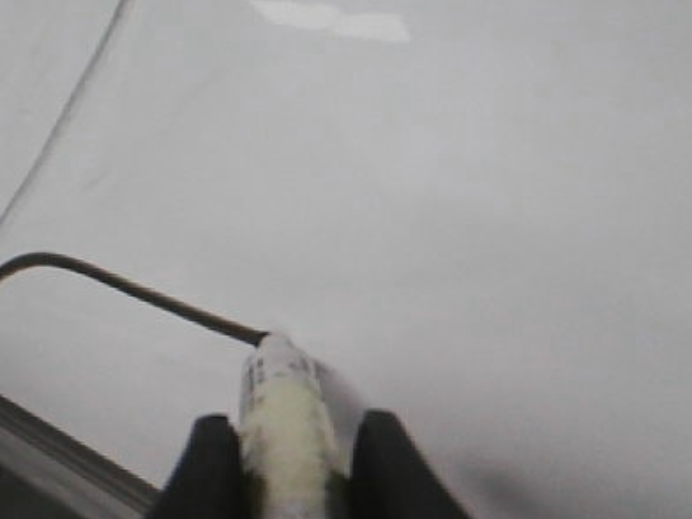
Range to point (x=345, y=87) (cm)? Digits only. 17.5
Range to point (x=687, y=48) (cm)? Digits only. 14.2
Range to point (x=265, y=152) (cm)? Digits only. 19.0
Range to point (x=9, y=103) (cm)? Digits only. 22.8
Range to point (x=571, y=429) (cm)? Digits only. 17.1
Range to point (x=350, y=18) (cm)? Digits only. 17.0
